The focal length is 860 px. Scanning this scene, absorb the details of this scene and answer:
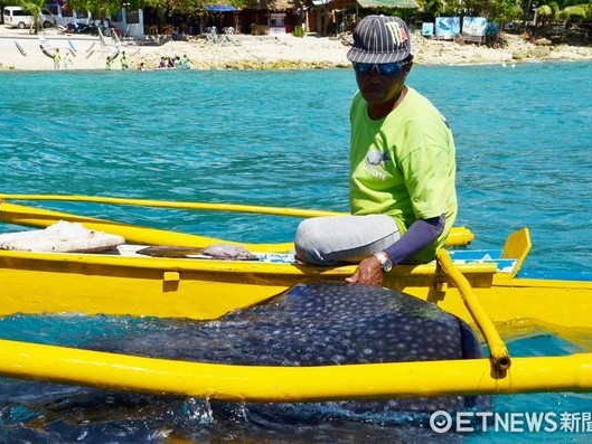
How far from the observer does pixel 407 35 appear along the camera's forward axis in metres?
4.60

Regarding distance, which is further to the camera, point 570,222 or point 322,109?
point 322,109

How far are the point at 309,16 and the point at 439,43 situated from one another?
39.0 ft

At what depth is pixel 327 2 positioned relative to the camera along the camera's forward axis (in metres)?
62.9

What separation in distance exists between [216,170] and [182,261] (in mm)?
8277

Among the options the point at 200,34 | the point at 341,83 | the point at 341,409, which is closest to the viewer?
the point at 341,409

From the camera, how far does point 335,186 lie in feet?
38.4

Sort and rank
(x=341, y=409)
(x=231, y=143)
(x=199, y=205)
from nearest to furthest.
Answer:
(x=341, y=409)
(x=199, y=205)
(x=231, y=143)

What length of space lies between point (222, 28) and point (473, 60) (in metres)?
19.8

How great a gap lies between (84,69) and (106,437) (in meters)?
44.5

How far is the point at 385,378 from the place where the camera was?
321cm

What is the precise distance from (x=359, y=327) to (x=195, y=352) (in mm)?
892

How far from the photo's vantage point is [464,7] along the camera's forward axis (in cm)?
6238

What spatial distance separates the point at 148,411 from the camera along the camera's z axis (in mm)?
4177

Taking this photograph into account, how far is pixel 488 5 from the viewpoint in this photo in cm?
6154

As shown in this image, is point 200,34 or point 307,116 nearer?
point 307,116

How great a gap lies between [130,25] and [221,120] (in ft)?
133

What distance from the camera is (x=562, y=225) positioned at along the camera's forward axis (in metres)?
9.06

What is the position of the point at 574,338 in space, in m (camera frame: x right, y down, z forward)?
(1.69, 0.70, 5.19)

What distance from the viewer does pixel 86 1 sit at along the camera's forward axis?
5637cm

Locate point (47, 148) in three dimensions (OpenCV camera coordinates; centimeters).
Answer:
(-457, -136, 1581)

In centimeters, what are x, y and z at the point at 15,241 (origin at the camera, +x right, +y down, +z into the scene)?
(-179, 12, 548)

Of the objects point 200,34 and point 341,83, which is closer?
point 341,83
